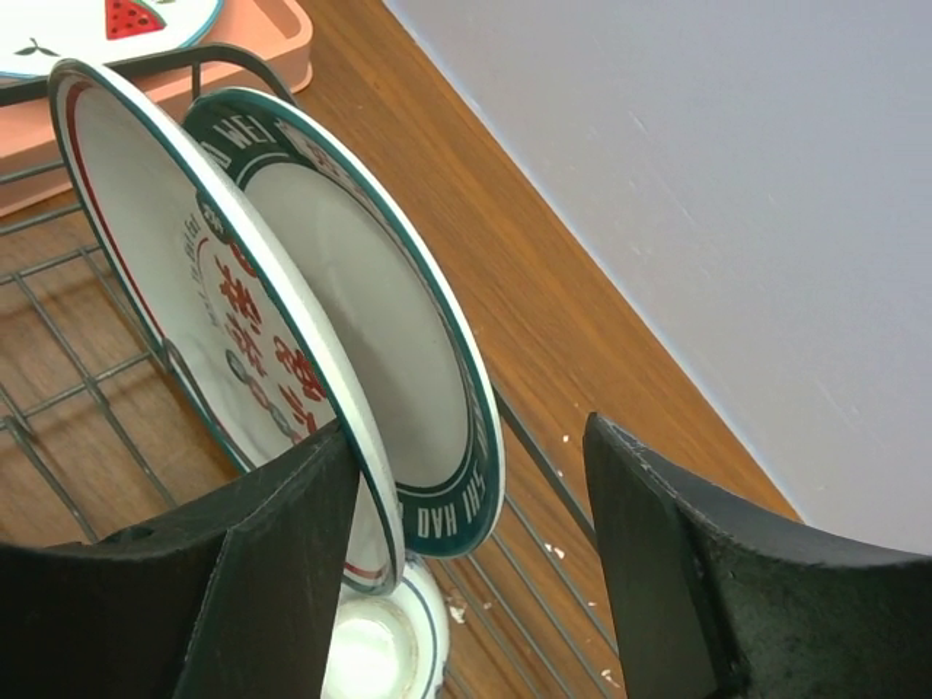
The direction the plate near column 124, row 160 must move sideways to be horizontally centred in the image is right.
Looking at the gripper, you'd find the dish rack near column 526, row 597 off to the right in this shot.
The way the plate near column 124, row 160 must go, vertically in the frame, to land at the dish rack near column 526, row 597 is down.
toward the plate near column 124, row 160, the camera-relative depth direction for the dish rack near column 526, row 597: closer
